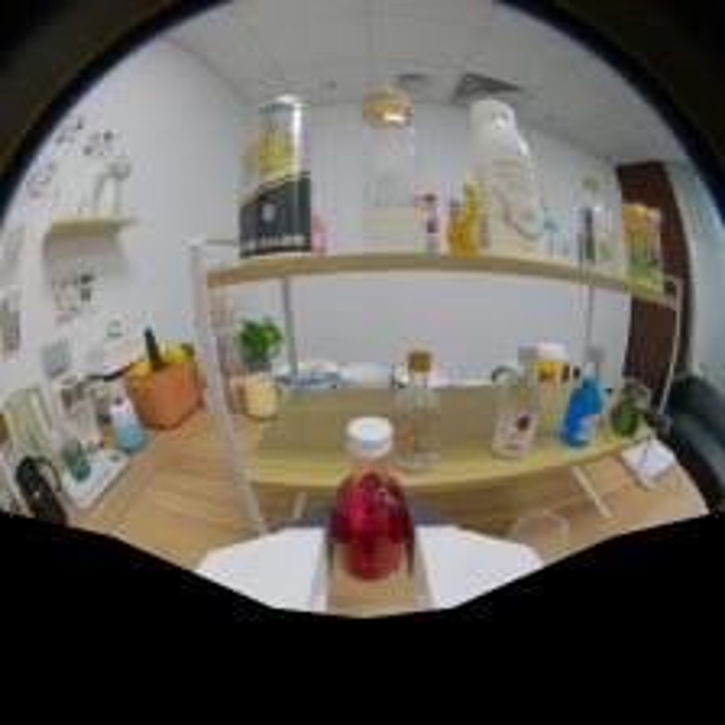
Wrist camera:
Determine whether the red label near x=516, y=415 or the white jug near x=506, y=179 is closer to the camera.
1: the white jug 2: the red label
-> 1
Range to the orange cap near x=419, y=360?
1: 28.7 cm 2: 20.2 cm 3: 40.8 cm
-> 2
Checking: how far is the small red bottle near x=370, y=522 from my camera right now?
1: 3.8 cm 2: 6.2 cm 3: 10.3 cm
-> 3
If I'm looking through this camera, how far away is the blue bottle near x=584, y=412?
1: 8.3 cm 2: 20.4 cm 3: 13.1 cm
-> 2
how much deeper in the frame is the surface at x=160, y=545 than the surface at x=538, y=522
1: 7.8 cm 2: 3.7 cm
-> 1
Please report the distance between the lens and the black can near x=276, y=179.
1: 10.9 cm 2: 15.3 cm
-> 2
